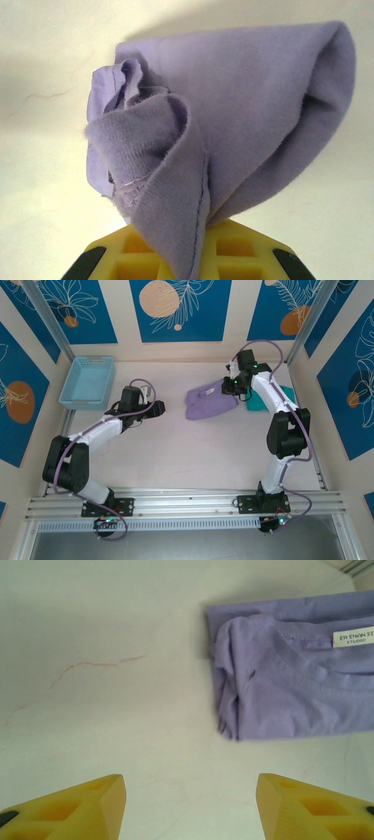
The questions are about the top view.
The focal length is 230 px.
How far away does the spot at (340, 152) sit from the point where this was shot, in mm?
197 mm, roughly.
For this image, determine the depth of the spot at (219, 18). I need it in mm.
The camera is 228 mm from the spot at (219, 18).
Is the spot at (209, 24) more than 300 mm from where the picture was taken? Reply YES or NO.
NO
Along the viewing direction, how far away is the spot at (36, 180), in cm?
I'd estimate 32.9 cm.
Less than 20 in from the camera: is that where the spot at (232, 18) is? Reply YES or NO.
YES
